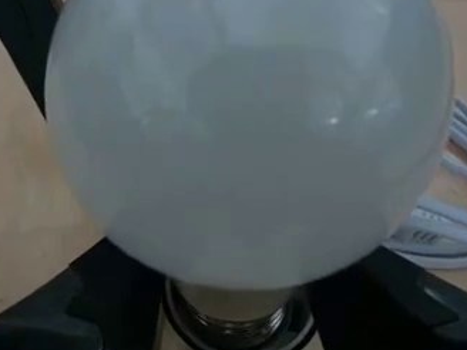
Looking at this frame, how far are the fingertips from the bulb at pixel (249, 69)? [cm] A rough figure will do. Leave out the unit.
6

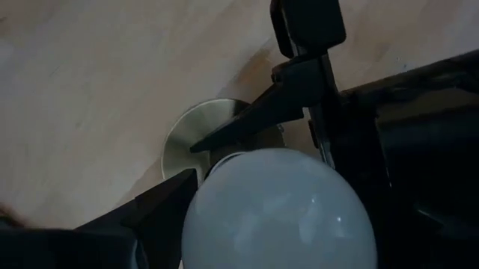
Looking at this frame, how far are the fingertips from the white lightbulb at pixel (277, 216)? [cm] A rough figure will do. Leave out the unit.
5

